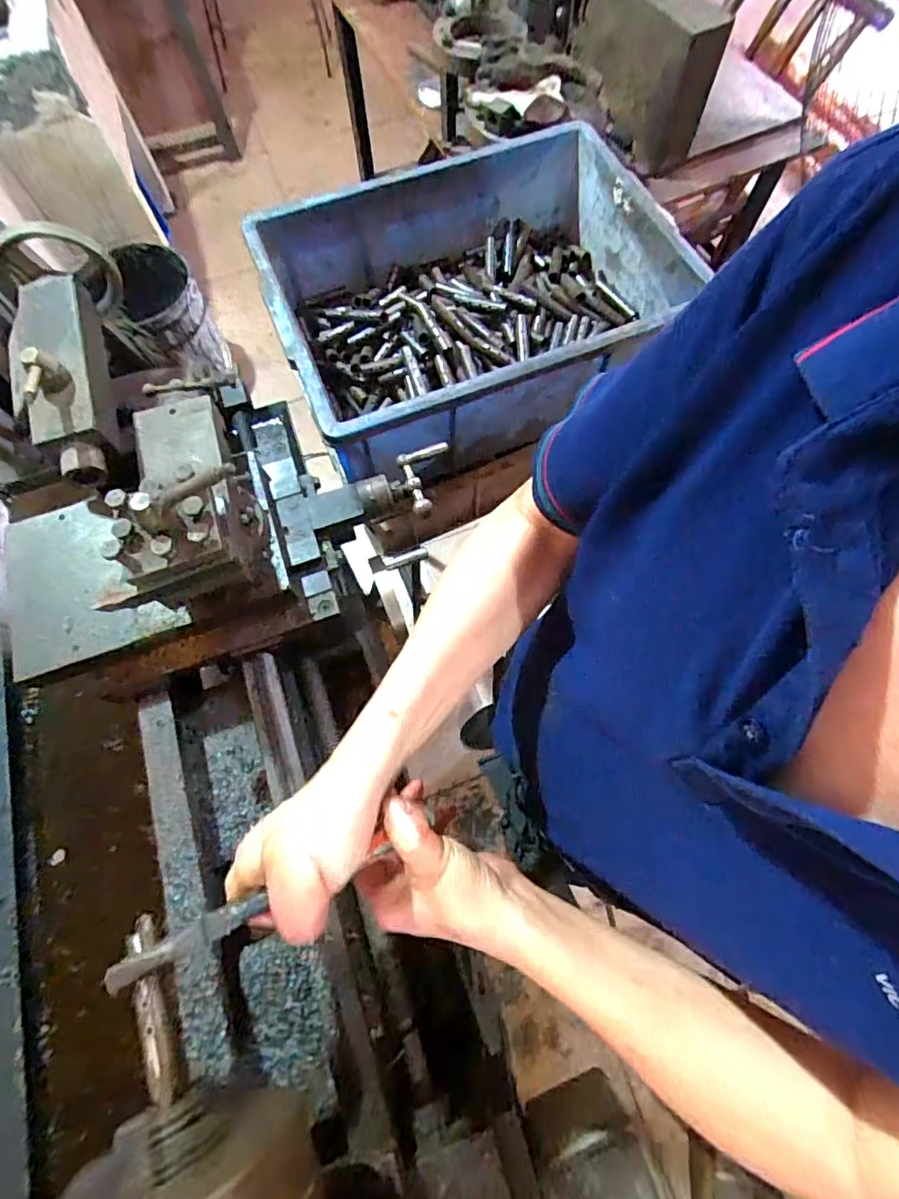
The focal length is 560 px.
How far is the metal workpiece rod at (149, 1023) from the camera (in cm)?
29.8
